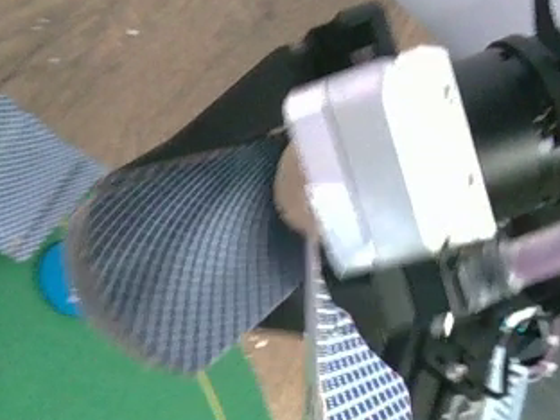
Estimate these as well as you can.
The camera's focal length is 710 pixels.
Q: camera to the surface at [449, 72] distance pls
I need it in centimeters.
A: roughly 16.2 centimeters
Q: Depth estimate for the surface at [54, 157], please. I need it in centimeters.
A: roughly 43.7 centimeters
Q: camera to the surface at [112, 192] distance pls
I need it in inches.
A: roughly 7.3 inches
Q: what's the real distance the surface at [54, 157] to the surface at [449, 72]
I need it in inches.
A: roughly 12.9 inches
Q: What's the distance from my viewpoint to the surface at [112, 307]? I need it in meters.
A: roughly 0.184 meters
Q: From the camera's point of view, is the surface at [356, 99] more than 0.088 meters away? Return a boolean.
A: true
